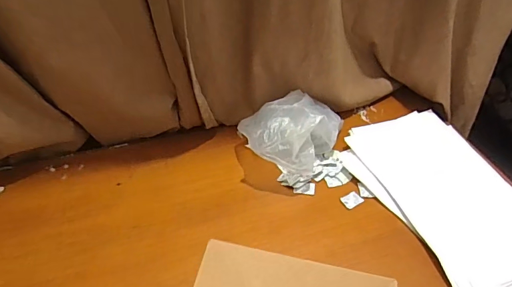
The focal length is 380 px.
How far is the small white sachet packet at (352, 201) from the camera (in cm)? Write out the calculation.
Edge pixels: (343, 205), (359, 195)
Actual span ~ 3.7 cm
Apparent span = sqrt((359 - 343)**2 + (205 - 195)**2) = 19 px
Depth = focal length * actual span / apparent span = 380 * 3.7 / 19 = 74.0 cm
